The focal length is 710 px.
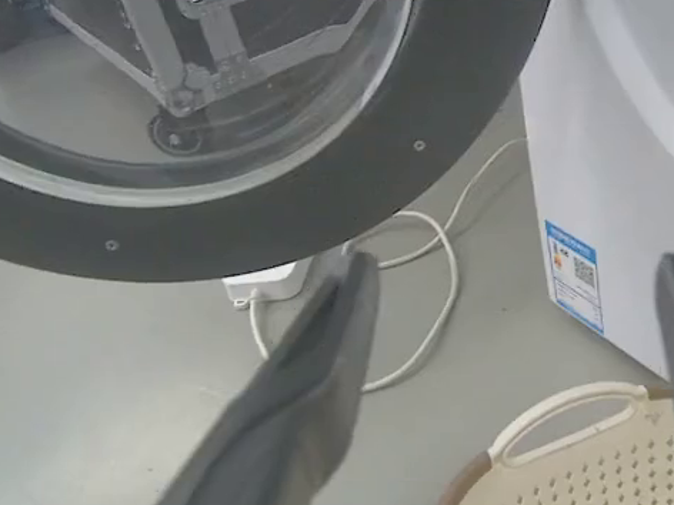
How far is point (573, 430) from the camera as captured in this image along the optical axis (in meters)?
0.462

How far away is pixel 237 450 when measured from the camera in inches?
3.21

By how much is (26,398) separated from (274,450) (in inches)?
35.23

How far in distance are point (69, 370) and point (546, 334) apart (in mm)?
566

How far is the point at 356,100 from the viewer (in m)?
0.383

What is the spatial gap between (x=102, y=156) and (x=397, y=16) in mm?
180

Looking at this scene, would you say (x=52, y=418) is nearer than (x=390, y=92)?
No

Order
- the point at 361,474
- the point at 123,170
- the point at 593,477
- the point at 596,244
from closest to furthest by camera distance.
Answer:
the point at 123,170, the point at 593,477, the point at 596,244, the point at 361,474

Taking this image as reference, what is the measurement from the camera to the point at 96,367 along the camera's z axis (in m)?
0.906

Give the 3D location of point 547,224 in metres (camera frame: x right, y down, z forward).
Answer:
(0.198, -0.026, 0.641)

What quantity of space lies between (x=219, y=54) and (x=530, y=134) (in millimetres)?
308

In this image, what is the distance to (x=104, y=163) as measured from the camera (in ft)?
1.376

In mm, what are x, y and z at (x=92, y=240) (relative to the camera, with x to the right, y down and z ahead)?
(-151, -8, 487)

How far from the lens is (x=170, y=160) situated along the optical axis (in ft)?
1.363

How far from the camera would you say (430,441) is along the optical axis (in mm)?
668

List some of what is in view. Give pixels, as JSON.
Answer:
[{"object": "white cord", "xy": [454, 287]}]

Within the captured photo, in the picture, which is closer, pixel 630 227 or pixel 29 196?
pixel 29 196

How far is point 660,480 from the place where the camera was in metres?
0.489
